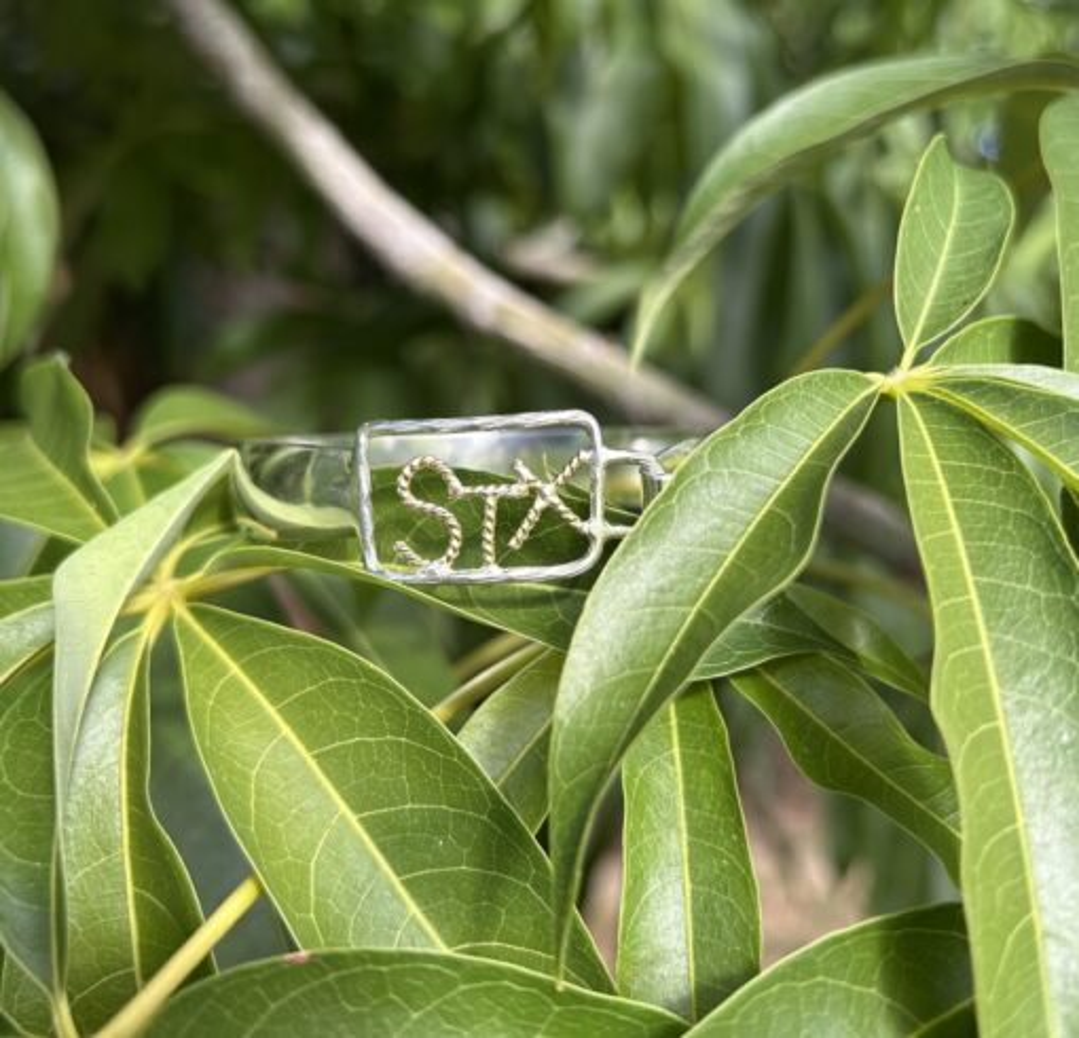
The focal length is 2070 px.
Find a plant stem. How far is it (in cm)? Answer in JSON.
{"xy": [485, 681], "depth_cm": 28.7}
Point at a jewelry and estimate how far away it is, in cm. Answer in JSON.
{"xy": [460, 491], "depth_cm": 28.0}
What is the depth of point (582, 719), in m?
0.235
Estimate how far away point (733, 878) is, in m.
0.266
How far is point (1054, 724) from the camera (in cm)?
24.0
